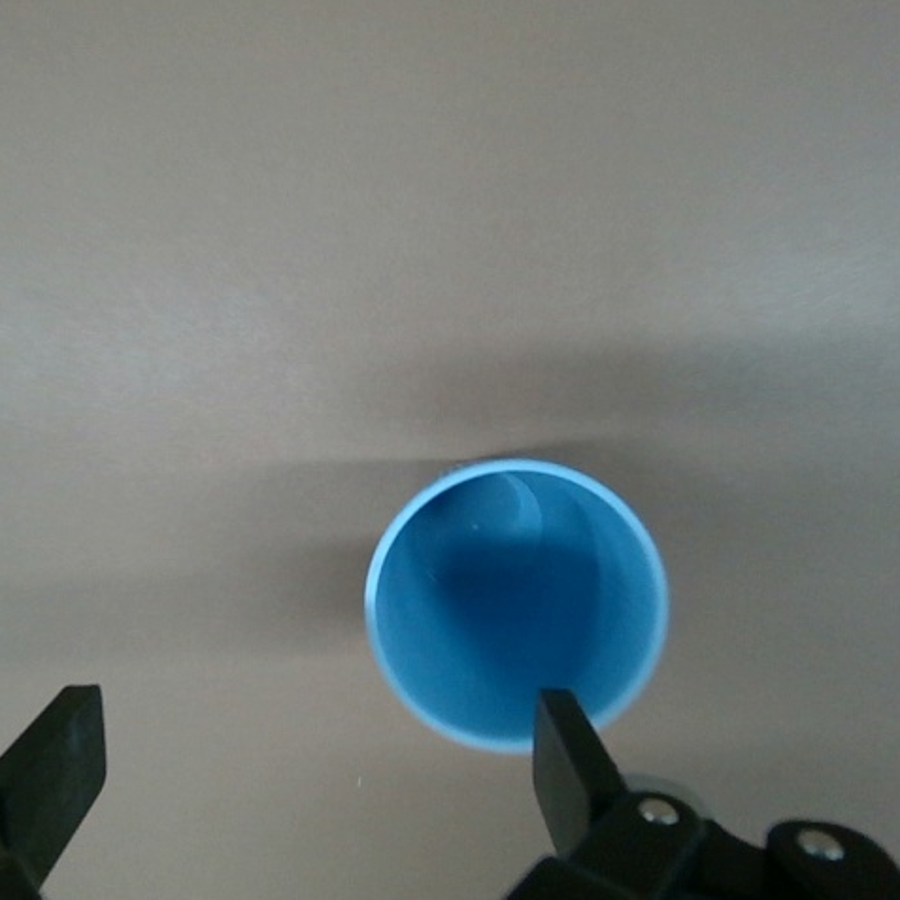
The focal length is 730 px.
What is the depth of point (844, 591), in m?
0.30
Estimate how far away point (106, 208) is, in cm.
29.2
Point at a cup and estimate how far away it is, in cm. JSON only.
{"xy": [516, 580], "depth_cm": 29.1}
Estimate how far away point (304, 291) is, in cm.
29.2
